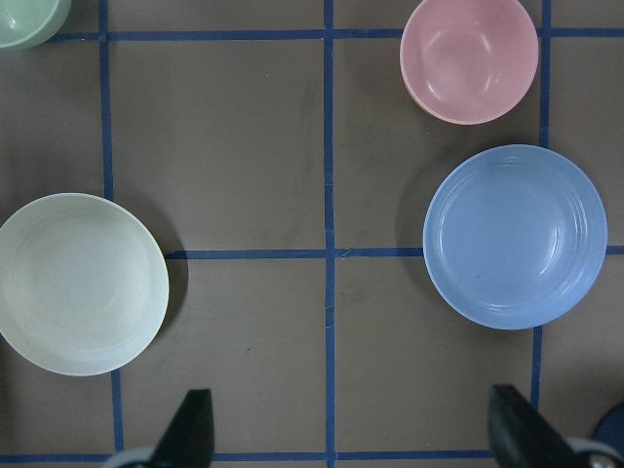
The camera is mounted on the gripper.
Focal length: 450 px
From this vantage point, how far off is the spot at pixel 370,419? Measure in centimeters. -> About 52.8 cm.
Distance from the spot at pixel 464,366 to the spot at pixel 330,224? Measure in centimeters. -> About 22.6 cm.
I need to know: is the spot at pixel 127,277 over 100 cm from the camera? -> Nope.
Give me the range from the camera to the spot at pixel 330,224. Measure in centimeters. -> About 51.0 cm.
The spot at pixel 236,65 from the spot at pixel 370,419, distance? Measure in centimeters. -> About 42.9 cm.
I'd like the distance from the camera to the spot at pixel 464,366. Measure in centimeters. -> About 52.4 cm.
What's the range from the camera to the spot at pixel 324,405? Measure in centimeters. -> About 52.6 cm.
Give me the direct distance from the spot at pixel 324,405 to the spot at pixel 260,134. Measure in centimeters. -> About 31.8 cm.
